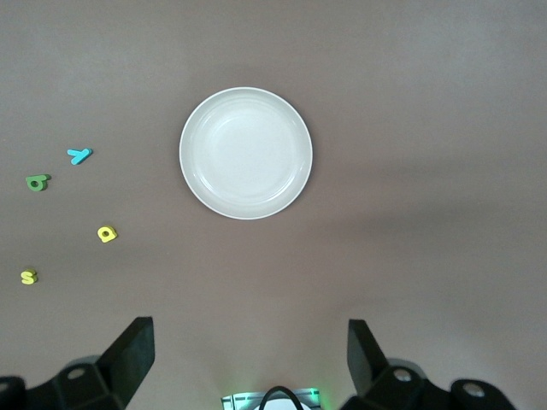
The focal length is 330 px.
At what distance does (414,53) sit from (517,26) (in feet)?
0.496

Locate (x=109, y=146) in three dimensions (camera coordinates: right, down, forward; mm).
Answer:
(-256, -92, 507)

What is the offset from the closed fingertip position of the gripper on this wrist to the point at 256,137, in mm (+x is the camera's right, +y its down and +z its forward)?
(-18, -165, 343)

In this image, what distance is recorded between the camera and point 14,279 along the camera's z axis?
569mm

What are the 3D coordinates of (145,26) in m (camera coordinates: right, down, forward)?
(-0.182, -0.253, 0.460)

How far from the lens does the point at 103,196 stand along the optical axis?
0.531m

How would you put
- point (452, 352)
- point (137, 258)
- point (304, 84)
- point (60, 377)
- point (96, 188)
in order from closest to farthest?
point (60, 377)
point (304, 84)
point (96, 188)
point (137, 258)
point (452, 352)

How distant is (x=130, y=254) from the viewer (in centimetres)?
56.2

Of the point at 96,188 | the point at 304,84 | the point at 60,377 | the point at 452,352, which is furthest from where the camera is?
the point at 452,352

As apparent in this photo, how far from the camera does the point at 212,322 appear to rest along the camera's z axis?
23.91 inches

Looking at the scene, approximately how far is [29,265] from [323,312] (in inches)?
20.51

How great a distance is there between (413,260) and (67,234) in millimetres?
594

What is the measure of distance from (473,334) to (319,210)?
0.399 m

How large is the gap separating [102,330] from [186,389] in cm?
20.1

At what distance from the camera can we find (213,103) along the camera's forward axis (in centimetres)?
47.9

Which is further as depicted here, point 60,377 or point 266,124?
point 266,124

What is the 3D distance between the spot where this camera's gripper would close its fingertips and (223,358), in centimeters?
53.1

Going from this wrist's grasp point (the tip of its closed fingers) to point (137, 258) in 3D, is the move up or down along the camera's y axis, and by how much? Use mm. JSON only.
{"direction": "down", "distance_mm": 30}

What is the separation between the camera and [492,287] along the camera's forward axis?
602mm

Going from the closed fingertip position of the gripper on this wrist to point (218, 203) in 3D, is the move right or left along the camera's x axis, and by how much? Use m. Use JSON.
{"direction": "left", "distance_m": 0.080}

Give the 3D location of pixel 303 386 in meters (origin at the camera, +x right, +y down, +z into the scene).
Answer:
(0.056, 0.361, 0.657)

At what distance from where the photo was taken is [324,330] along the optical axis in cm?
62.0

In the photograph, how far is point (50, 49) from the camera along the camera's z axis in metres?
0.465

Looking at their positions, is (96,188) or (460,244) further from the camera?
(460,244)

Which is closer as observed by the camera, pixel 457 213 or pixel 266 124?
pixel 266 124

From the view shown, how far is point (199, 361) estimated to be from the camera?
2.076ft

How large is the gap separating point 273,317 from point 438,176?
0.377m
